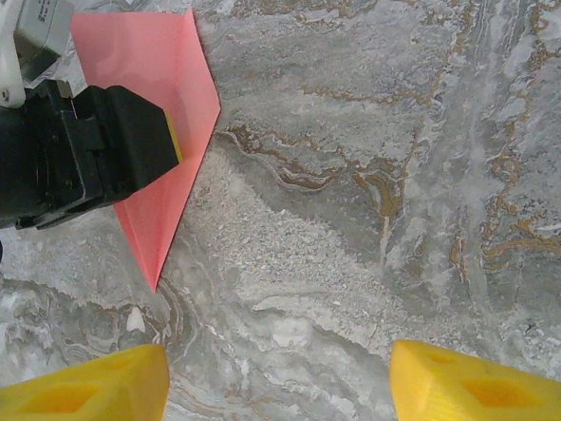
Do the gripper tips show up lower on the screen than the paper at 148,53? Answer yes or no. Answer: yes
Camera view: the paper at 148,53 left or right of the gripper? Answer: left
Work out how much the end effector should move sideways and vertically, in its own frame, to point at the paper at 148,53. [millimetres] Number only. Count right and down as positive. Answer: [-94, -67]
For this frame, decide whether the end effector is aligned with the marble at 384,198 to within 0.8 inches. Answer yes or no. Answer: no
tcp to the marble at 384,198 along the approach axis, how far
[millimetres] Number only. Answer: 94
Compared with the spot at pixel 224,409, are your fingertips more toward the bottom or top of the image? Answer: top
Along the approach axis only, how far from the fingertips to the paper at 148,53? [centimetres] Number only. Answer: 22.9
